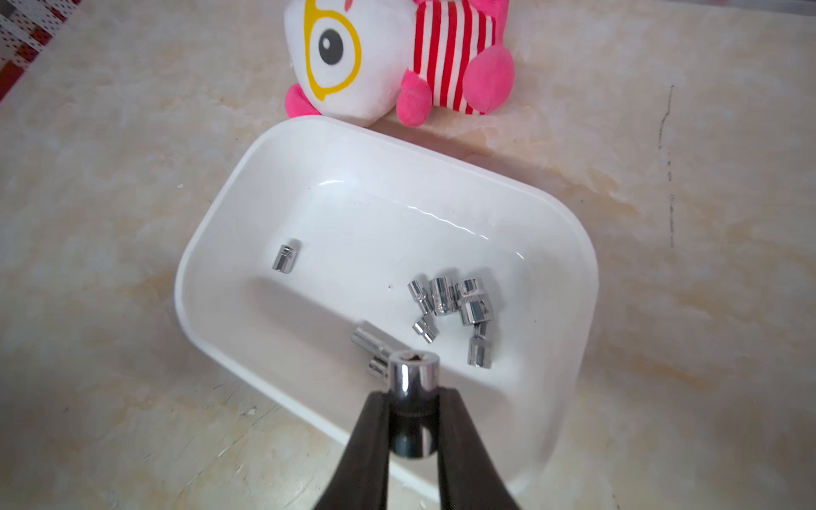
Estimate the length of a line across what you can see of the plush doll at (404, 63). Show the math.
True span: about 17.9 cm
Opposite edges: (292, 63), (513, 63)
Span in the image = 513 - 292 = 221 px
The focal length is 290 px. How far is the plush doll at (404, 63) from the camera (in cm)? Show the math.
Distance = focal length * true span / span in the image = 290 * 17.9 / 221 = 23.5 cm
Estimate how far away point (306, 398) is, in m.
0.162
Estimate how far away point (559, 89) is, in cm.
27.4
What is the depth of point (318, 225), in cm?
25.8
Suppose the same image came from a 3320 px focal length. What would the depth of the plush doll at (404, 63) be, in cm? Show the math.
Distance = focal length * true span / span in the image = 3320 * 17.9 / 221 = 268.9 cm
